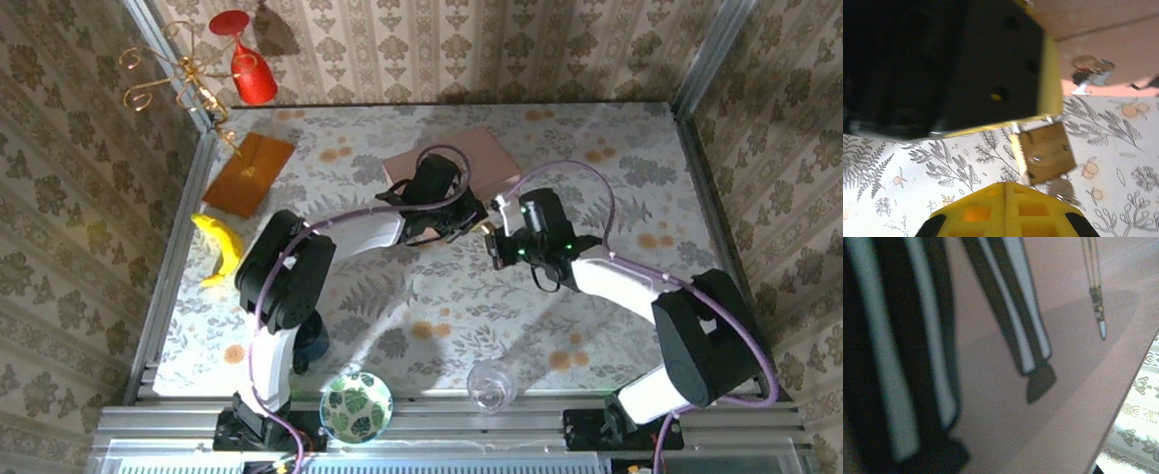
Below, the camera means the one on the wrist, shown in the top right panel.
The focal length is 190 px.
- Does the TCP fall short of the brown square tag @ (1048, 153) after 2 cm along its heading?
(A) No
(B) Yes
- A
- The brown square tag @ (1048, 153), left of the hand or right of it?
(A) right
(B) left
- A
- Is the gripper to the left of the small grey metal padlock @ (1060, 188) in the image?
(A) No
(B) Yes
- B
